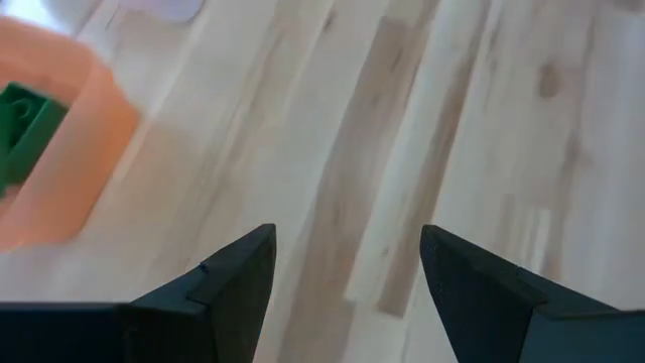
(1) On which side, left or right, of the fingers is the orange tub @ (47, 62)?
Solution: left
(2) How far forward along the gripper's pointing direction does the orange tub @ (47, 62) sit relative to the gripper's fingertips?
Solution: about 16 centimetres
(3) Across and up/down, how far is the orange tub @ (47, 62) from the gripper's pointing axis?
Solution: 21 centimetres to the left / 6 centimetres up
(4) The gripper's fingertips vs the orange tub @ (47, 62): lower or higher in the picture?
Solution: lower
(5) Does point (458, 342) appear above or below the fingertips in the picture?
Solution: below
